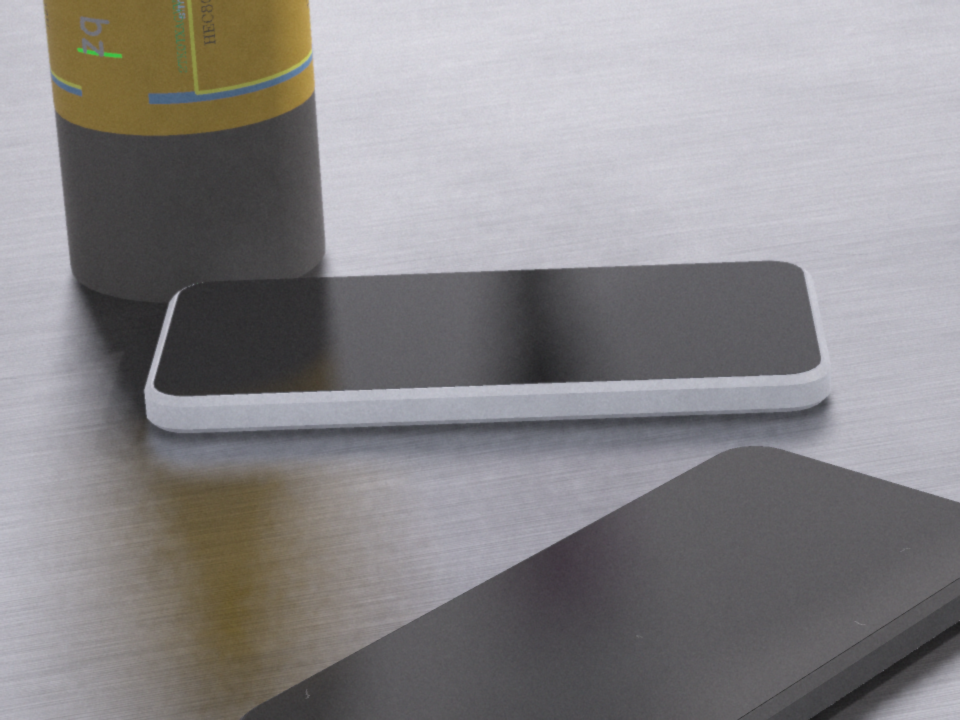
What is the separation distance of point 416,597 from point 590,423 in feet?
0.27

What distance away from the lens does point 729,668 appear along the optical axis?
551mm

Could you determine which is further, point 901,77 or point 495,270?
point 901,77

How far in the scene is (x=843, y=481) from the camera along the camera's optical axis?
2.025 ft

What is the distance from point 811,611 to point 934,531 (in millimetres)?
39

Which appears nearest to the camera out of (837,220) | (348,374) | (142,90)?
(348,374)

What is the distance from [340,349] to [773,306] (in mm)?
93

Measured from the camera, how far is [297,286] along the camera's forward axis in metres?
0.72

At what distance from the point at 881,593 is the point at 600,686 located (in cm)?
5.8

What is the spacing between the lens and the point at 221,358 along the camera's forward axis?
688mm

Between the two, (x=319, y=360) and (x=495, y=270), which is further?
(x=495, y=270)

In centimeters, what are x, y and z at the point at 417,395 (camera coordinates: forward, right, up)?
(66.8, -1.3, -0.7)

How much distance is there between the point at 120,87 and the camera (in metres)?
0.72

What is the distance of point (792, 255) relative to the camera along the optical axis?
2.464 feet

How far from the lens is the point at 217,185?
2.402 feet

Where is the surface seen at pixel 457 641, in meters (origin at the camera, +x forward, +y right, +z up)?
(0.565, -0.004, -0.049)

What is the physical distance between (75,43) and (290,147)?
5.4 cm

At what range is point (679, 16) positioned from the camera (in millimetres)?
930

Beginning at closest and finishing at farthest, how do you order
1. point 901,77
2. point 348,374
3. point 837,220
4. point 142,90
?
point 348,374
point 142,90
point 837,220
point 901,77

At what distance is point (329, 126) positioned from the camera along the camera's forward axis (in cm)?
85.3

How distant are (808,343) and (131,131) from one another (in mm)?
160

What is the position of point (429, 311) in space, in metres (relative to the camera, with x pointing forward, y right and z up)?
(0.707, -0.011, 0.010)

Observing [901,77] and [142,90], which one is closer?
[142,90]
